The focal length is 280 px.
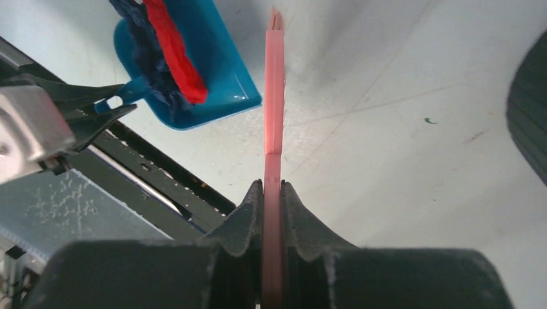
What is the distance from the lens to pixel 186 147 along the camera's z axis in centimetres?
37.7

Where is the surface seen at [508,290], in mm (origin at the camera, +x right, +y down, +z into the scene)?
(293, 171, 347)

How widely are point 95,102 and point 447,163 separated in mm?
379

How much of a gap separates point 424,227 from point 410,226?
1.5cm

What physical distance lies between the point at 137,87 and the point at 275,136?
20.4cm

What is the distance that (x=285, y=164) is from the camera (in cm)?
34.7

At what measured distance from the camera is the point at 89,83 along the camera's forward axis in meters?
0.369

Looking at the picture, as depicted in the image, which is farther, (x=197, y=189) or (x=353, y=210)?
(x=197, y=189)

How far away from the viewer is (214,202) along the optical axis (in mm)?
420

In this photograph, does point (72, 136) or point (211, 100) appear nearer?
point (72, 136)

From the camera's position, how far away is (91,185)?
46.5 cm

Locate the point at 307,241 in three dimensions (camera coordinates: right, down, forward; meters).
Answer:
(0.008, 0.023, 0.074)

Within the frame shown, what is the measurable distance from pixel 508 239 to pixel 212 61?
1.261 ft

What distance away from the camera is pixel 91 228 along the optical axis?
0.531 m

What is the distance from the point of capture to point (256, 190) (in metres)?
0.125

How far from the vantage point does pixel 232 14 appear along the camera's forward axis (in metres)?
0.277

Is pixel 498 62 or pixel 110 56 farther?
pixel 110 56

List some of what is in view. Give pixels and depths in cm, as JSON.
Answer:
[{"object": "brush", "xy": [274, 96], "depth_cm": 14.9}, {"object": "red scrap", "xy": [173, 55], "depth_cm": 24.2}]
